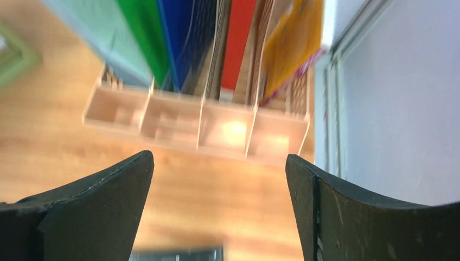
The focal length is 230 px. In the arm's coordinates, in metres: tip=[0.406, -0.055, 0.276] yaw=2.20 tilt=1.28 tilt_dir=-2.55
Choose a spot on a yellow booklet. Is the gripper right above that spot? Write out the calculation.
Yellow booklet: pixel (299, 42)
Where the gripper would land: (210, 200)
Gap right in the picture ≈ 0.116 m
Gap up in the picture ≈ 0.197 m
Picture right, in the arm's axes = (cos(yaw), sin(yaw)) = (cos(2.20), sin(2.20)) = (-0.589, 0.808)
Picture up, in the arm's axes = (-sin(yaw), cos(yaw)) = (-0.808, -0.589)
Move = gap right × picture right + gap up × picture up = 0.116 × (-0.589, 0.808) + 0.197 × (-0.808, -0.589) = (-0.228, -0.022) m
New position = tip + move = (0.406, -0.055) + (-0.228, -0.022) = (0.178, -0.077) m
Length of the move = √((-0.228)² + (-0.022)²) = 0.229 m
Lined up (within 0.02 m)? 0.229 ≥ 0.02, so no
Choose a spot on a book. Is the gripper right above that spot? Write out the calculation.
Book: pixel (234, 40)
Where the gripper would land: (210, 200)
Gap right in the picture ≈ 0.017 m
Gap up in the picture ≈ 0.144 m
Picture right, in the arm's axes = (cos(yaw), sin(yaw)) = (cos(2.20), sin(2.20)) = (-0.589, 0.808)
Picture up, in the arm's axes = (-sin(yaw), cos(yaw)) = (-0.808, -0.589)
Move = gap right × picture right + gap up × picture up = 0.017 × (-0.589, 0.808) + 0.144 × (-0.808, -0.589) = (-0.126, -0.071) m
New position = tip + move = (0.406, -0.055) + (-0.126, -0.071) = (0.280, -0.126) m
Length of the move = √((-0.126)² + (-0.071)²) = 0.145 m
Lined up (within 0.02 m)? 0.145 ≥ 0.02, so no
